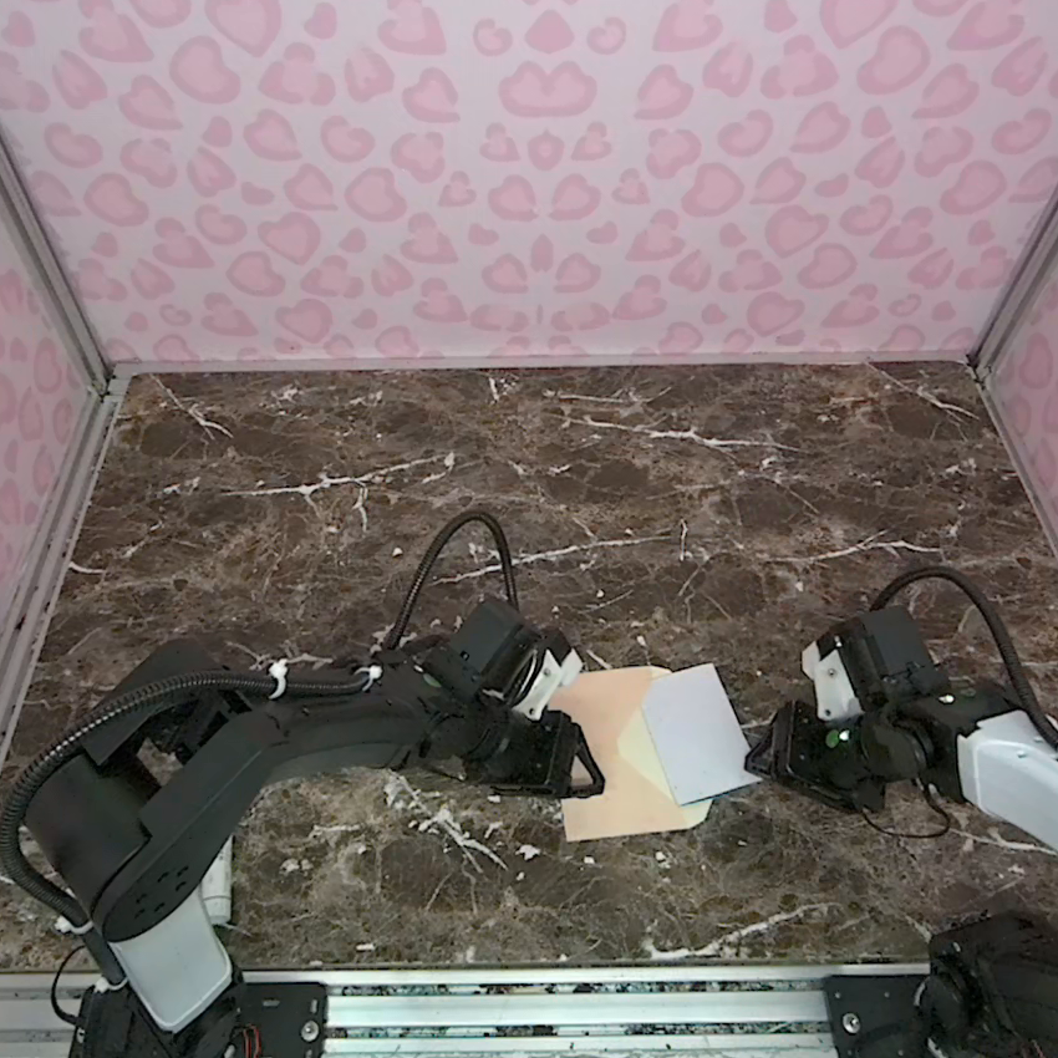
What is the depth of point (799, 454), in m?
1.137
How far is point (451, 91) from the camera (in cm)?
98.7
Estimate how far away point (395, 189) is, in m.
1.080
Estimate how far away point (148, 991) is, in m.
0.594
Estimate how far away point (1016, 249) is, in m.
1.138
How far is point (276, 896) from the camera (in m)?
0.821
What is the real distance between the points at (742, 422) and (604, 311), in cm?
22.6
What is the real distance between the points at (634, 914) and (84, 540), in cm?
71.1
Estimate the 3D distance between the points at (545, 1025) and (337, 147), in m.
0.874
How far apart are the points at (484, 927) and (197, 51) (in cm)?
88.0
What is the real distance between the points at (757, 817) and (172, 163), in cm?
91.4
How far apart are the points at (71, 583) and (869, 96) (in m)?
1.013
